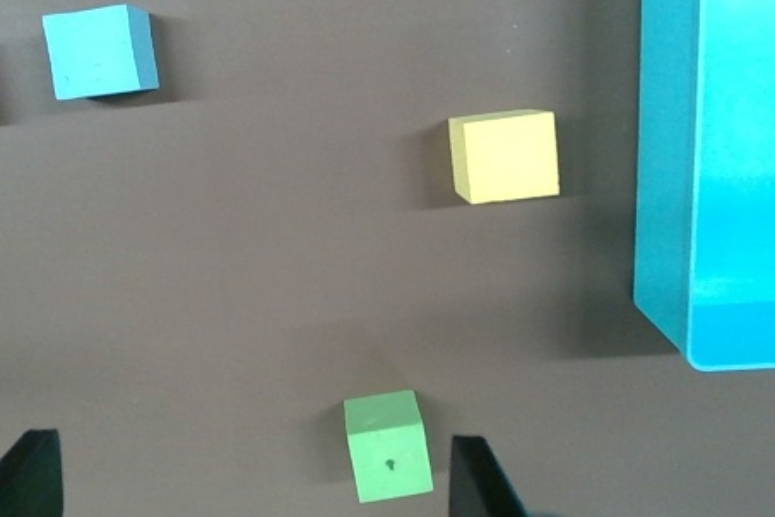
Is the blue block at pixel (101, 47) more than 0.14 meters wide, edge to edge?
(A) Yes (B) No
(B) No
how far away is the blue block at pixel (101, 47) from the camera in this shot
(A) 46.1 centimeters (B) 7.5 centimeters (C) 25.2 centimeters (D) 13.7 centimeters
(A) 46.1 centimeters
